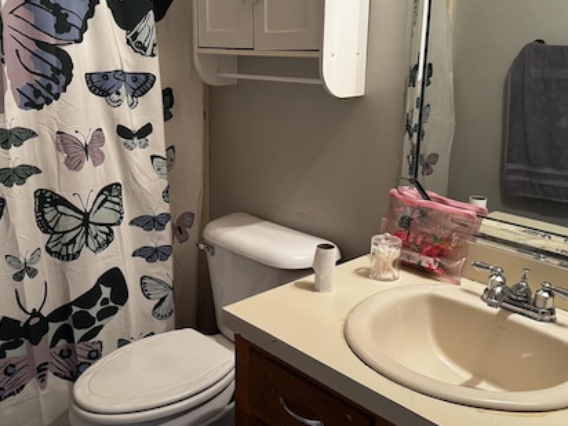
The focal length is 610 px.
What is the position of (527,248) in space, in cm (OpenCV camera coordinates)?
(52, 8, 136)

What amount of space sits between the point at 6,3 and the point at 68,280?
0.80 m

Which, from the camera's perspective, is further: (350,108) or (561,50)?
(350,108)

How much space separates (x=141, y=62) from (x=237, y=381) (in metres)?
1.00

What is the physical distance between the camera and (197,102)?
2033 mm

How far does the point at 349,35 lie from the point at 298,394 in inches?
34.2

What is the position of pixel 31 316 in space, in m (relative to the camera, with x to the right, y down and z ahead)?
(-0.74, 0.30, 1.76)

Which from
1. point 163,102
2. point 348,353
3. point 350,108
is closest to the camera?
point 348,353

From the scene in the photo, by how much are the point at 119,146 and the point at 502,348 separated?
46.5 inches

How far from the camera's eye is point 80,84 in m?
1.68

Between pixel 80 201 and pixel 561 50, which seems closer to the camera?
pixel 561 50

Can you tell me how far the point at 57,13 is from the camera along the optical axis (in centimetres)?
160

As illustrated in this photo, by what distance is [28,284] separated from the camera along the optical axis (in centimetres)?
173

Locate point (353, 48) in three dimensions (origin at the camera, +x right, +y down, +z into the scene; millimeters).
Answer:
(174, -413, 1537)

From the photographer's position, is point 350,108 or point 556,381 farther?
point 350,108

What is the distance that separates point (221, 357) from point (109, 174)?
634 millimetres

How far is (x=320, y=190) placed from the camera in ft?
5.87

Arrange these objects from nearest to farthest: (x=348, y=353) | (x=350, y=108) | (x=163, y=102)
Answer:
1. (x=348, y=353)
2. (x=350, y=108)
3. (x=163, y=102)

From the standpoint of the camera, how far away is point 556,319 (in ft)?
4.01

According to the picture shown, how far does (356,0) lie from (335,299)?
734 mm

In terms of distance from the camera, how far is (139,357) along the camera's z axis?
167 centimetres

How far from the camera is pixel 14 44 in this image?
61.8 inches

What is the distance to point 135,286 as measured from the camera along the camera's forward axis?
6.40 ft
